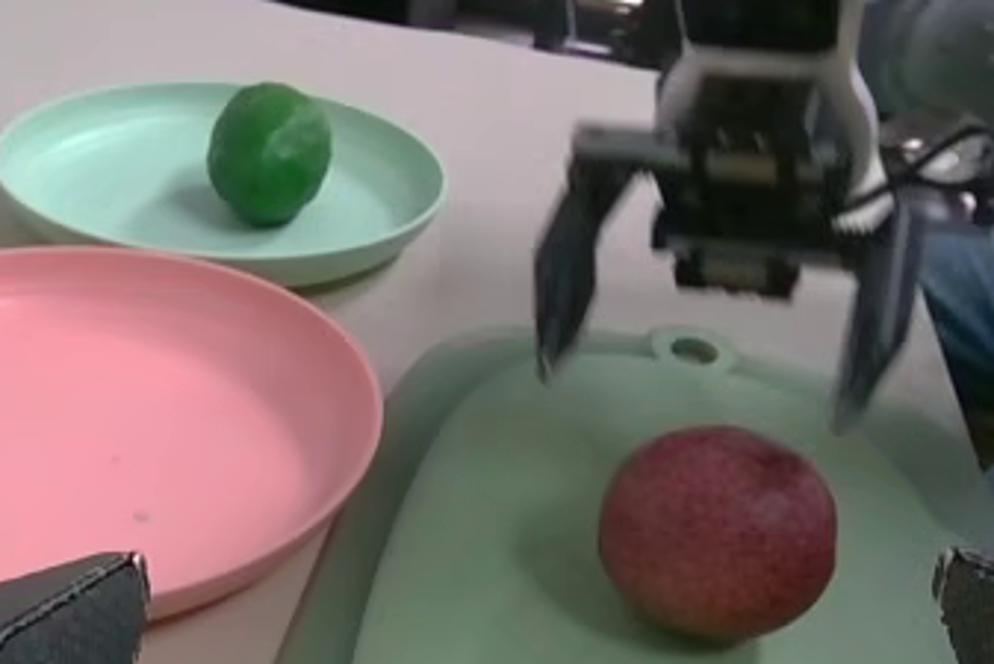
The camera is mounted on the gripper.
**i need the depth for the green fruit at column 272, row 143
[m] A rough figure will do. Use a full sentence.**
The green fruit at column 272, row 143 lies at roughly 0.49 metres from the camera.

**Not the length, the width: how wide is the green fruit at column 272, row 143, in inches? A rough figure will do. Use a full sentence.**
For the green fruit at column 272, row 143, the width is 2 inches.

